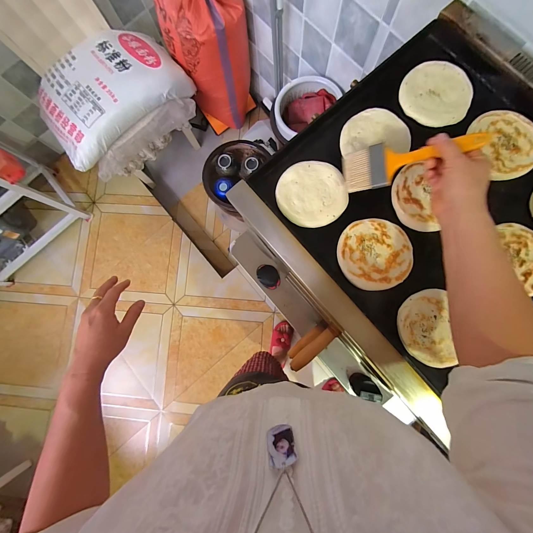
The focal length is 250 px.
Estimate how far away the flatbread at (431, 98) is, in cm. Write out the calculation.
Edge pixels: (398, 93), (473, 93)
Physical size across the line of sight ≈ 14.4 cm
Size in pixels = 473 - 398 = 75 px
Distance from the camera = focal length × physical size / size in pixels = 250 × 14.4 / 75 = 48.0 cm
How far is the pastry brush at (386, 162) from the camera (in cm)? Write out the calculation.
Edge pixels: (342, 173), (491, 139)
Physical size across the line of sight ≈ 23.5 cm
Size in pixels = √((491 - 342)² + (173 - 139)²) = 153 px
Distance from the camera = focal length × physical size / size in pixels = 250 × 23.5 / 153 = 38.4 cm
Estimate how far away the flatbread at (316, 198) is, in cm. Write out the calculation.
Edge pixels: (274, 194), (348, 194)
Physical size across the line of sight ≈ 13.9 cm
Size in pixels = 348 - 274 = 74 px
Distance from the camera = focal length × physical size / size in pixels = 250 × 13.9 / 74 = 47.0 cm
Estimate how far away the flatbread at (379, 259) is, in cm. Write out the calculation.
Edge pixels: (336, 254), (413, 254)
Physical size across the line of sight ≈ 13.7 cm
Size in pixels = 413 - 336 = 77 px
Distance from the camera = focal length × physical size / size in pixels = 250 × 13.7 / 77 = 44.5 cm
